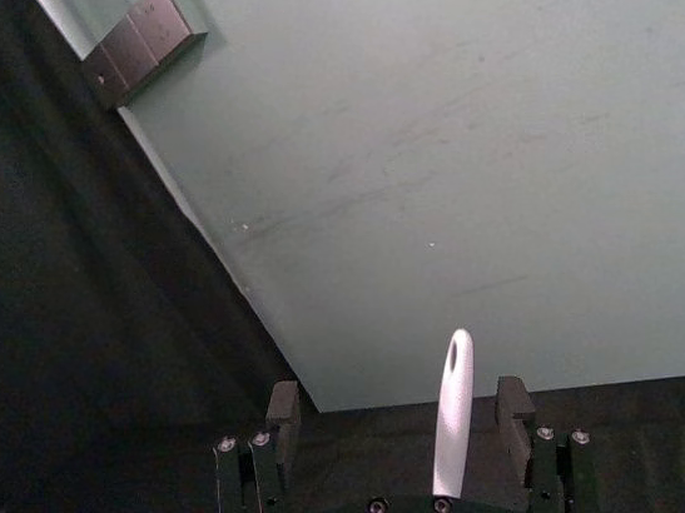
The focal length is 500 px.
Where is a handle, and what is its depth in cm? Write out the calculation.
Pixel: (457, 372)
Opposite edges: (439, 411), (470, 414)
Size in pixels = √((470 - 439)² + (414 - 411)²) = 31 px
Physical size ≈ 1.1 cm
Distance = focal length × physical size / size in pixels = 500 × 1.1 / 31 = 17.7 cm
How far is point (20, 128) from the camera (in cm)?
81.4
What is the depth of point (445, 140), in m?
0.670
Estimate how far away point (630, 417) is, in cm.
33.2
